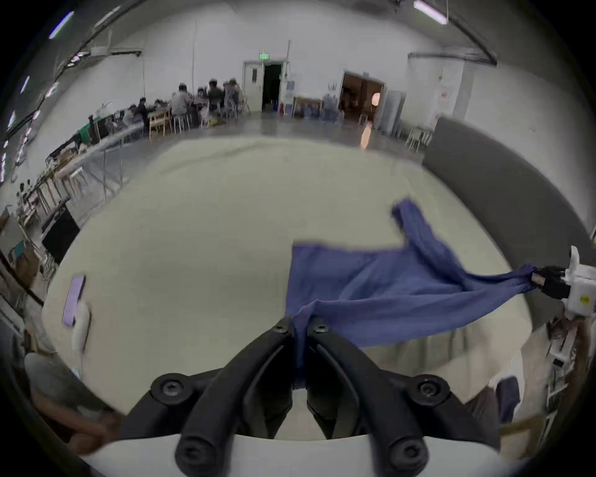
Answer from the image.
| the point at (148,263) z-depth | 0.332 m |
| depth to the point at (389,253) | 0.421 m |
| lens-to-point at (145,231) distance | 0.400 m |
